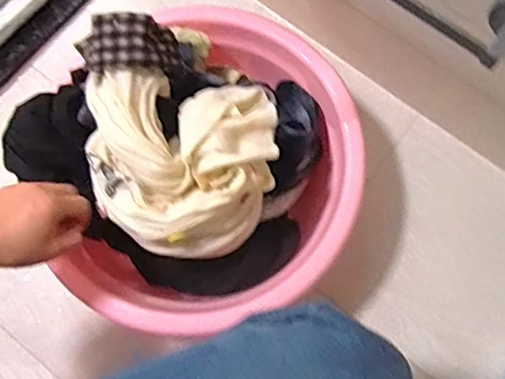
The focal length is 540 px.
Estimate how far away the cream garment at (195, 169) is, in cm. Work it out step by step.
Endpoints: (85, 154), (279, 154)
Actual size ≈ 20.2 cm
Size in pixels = 279 - 85 = 194 px
Distance from the camera = focal length · actual size / size in pixels = 540 · 20.2 / 194 = 56.2 cm
